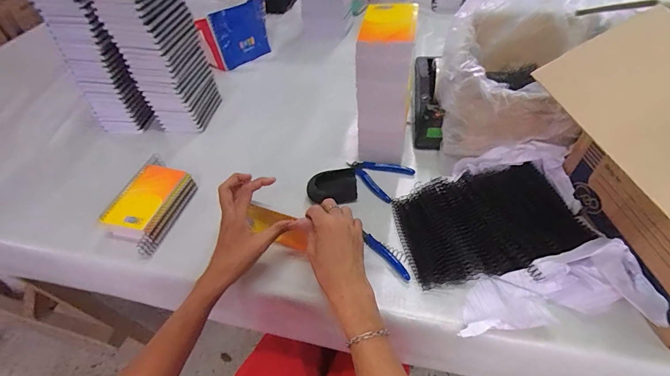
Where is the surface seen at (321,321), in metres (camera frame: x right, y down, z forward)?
(-0.020, 0.204, 0.526)

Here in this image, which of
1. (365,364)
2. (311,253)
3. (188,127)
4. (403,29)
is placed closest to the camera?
(365,364)

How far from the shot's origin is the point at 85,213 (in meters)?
0.692

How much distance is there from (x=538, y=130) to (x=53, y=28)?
77.8cm

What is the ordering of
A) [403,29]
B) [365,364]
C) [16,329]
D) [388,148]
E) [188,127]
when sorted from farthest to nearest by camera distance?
[16,329], [188,127], [388,148], [403,29], [365,364]

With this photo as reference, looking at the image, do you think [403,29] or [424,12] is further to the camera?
[424,12]

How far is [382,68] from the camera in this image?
0.501m

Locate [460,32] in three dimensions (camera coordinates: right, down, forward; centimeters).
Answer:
(21.1, -26.2, 58.4)

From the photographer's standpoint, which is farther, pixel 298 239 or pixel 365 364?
pixel 298 239

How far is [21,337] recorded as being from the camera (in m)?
1.135

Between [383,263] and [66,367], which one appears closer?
[383,263]

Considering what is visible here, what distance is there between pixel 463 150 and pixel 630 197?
8.67 inches

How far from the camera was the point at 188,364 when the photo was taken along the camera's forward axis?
111.7 centimetres

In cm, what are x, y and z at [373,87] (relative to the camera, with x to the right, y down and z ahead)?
(5.8, -15.4, 52.7)

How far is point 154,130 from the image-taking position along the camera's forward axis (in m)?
0.716

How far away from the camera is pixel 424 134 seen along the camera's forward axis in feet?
2.071

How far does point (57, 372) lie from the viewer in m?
1.138

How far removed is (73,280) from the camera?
0.629m

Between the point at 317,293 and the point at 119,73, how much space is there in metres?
0.521

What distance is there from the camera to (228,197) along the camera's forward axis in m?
0.475

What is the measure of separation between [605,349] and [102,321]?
1.211m

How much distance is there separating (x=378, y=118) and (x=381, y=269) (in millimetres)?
244

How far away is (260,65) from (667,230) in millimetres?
798
